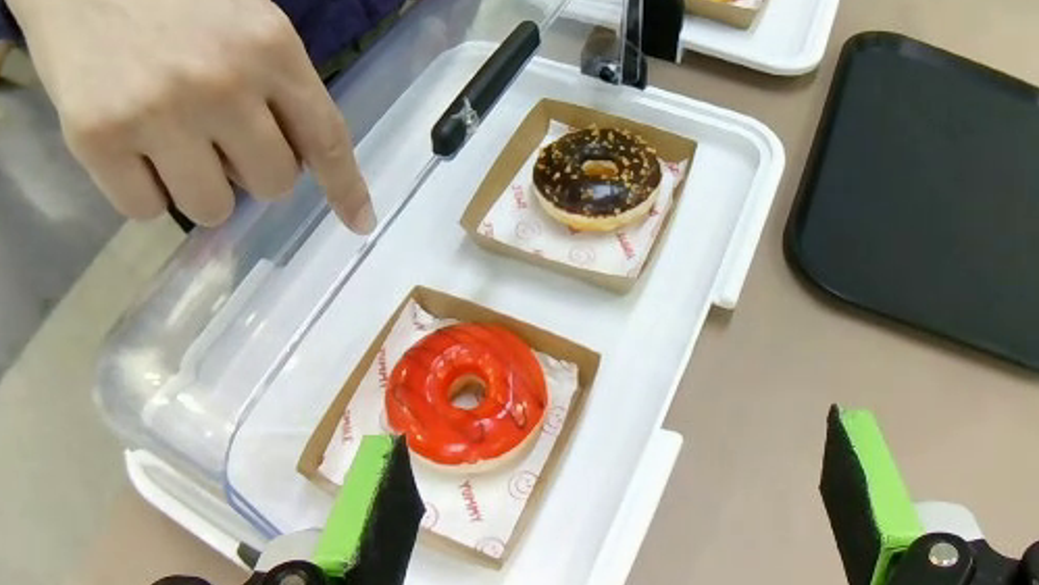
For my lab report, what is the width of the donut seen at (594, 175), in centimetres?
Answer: roughly 9.1 cm
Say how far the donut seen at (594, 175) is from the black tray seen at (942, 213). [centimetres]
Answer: roughly 28.7 cm
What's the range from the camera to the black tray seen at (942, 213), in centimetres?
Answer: roughly 56.0 cm
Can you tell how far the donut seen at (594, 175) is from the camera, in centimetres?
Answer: roughly 54.1 cm
